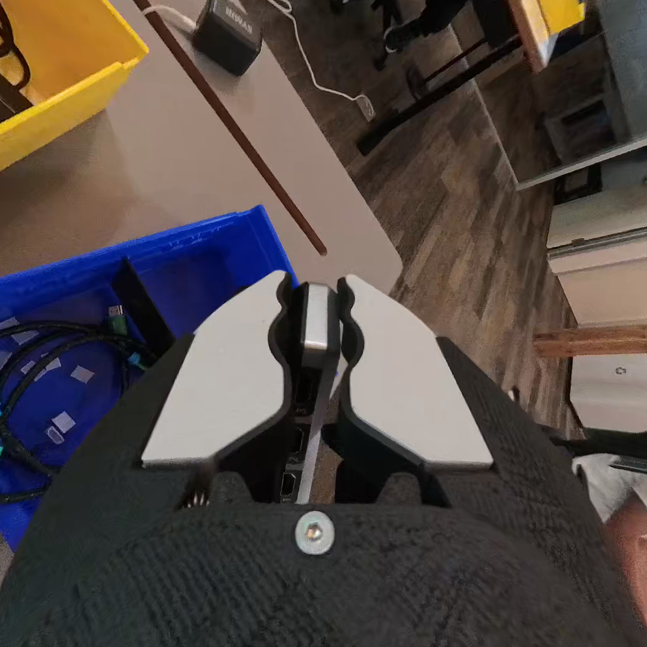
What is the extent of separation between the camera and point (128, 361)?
0.33m

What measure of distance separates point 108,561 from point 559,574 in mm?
64

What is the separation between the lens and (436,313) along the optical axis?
2.16m

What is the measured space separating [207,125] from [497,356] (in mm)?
2780

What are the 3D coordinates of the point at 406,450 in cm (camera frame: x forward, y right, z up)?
(6.8, 1.6, -2.4)

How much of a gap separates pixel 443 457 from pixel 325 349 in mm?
53

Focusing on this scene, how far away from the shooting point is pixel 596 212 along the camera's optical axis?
12.676 feet

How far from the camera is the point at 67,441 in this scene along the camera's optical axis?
306 millimetres

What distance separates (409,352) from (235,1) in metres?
0.66

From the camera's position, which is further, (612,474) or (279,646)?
(612,474)

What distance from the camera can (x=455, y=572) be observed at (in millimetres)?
49

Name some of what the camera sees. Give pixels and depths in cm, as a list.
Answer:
- small black box (227, 32): 39.9 cm
- slim grey-and-black hub (315, 325): 11.5 cm
- brown rod (229, 123): 45.3 cm

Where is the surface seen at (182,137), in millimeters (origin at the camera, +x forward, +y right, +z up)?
(405, -178, 237)

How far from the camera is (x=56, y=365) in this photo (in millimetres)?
303

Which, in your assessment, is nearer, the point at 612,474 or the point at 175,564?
the point at 175,564

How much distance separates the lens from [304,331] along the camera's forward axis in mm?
113

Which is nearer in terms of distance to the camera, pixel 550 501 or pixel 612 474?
pixel 550 501

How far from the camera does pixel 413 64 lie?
2.34 m
